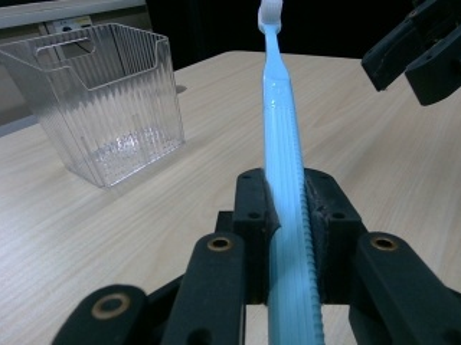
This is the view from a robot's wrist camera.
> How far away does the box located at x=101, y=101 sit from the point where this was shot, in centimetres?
Around 23.8 centimetres.
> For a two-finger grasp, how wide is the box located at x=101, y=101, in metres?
Around 0.125 metres.
